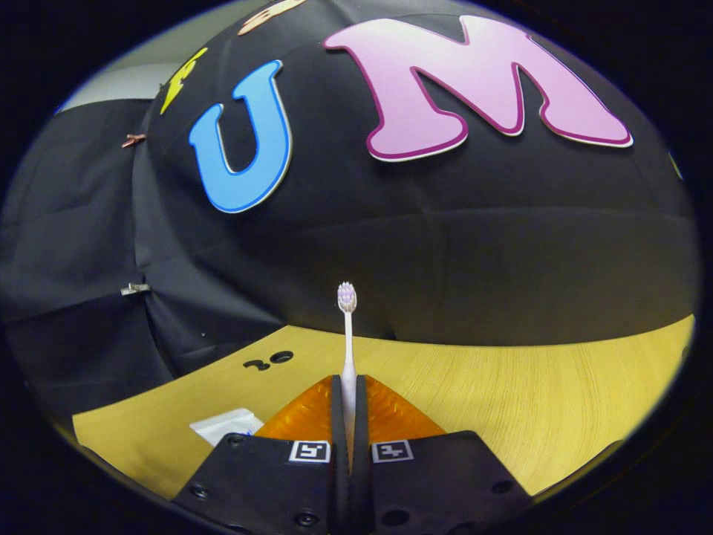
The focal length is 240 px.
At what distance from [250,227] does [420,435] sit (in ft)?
1.531

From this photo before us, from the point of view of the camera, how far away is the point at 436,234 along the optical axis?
28.9cm

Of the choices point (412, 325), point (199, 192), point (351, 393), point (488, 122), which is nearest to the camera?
point (351, 393)

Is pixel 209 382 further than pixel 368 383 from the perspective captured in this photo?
Yes

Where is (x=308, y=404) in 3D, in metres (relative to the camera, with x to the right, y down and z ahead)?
(-0.023, 0.078, 0.100)

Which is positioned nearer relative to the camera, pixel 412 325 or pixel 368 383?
pixel 368 383

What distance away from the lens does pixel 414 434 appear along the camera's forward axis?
7.3 centimetres

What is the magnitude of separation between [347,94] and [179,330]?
0.863 m

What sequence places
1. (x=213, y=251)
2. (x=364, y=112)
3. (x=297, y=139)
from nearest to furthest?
(x=364, y=112), (x=297, y=139), (x=213, y=251)

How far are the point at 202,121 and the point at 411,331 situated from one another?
26.23 inches

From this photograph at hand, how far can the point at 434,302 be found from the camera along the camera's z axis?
0.341m

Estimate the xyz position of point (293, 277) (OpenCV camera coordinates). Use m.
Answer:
(-0.124, 0.022, 0.460)

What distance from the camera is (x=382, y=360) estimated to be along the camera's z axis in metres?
0.361

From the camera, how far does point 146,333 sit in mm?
564

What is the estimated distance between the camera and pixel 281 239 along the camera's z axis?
1.375 ft

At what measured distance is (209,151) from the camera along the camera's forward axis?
380mm

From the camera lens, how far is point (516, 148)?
188 mm

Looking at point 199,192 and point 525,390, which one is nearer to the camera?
point 525,390

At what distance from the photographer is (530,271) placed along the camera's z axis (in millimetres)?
246

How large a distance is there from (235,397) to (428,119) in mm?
510

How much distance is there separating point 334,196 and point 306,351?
0.323m

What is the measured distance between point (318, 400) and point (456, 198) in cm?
26.5

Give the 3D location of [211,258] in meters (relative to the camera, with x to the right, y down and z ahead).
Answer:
(-0.380, -0.028, 0.546)
